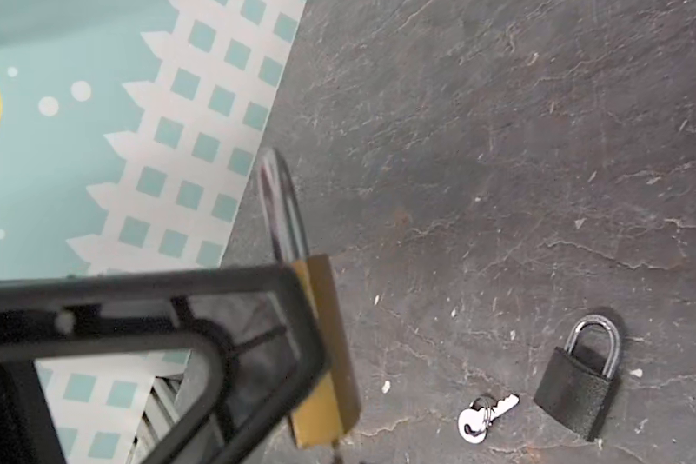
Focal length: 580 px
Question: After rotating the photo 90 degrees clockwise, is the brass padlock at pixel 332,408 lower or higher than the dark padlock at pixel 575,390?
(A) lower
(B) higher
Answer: (B)

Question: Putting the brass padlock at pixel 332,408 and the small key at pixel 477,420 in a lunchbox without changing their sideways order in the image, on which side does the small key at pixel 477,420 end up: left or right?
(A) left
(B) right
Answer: (B)

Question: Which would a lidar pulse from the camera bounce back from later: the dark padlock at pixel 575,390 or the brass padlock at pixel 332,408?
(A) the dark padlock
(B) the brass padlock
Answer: (A)

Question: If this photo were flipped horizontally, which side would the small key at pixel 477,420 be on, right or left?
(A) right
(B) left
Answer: (B)

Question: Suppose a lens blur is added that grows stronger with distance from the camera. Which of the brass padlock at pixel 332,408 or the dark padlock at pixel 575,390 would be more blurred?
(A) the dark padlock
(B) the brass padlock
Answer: (A)

